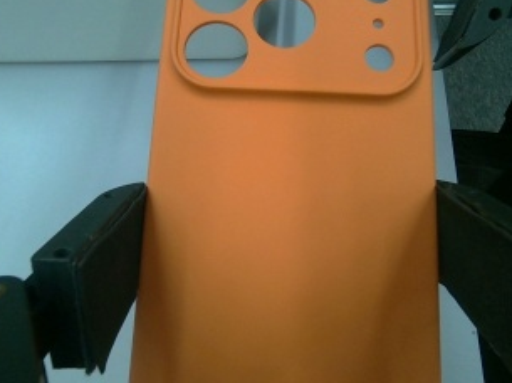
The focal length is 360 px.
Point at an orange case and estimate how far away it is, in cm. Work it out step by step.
Position in the image: (287, 288)
Edge pixels: (148, 181), (433, 181)
Size in pixels = 433 - 148 = 285 px
Real size: about 6.7 cm
Depth = focal length * real size / size in pixels = 360 * 6.7 / 285 = 8.5 cm
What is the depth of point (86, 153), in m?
0.254
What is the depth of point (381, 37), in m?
0.090
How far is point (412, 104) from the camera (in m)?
0.087
